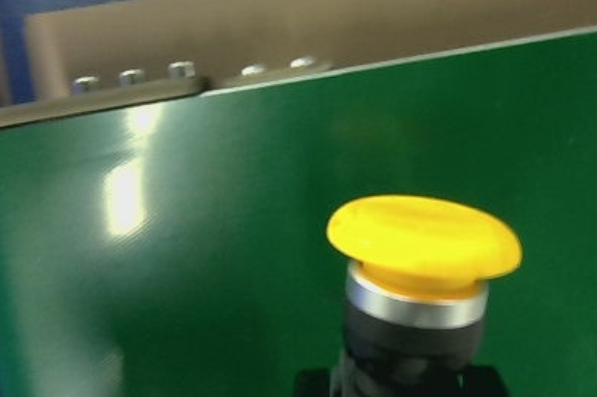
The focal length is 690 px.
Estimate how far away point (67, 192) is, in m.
0.21
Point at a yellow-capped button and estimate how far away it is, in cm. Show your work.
Location: (421, 248)
Edge pixels: (329, 239), (520, 258)
Apparent size = sqrt((520 - 329)**2 + (258 - 239)**2) = 192 px
Actual size ~ 3.7 cm
Distance from the camera = focal length * actual size / apparent size = 690 * 3.7 / 192 = 13.3 cm
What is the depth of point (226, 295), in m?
0.22
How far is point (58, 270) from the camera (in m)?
0.21
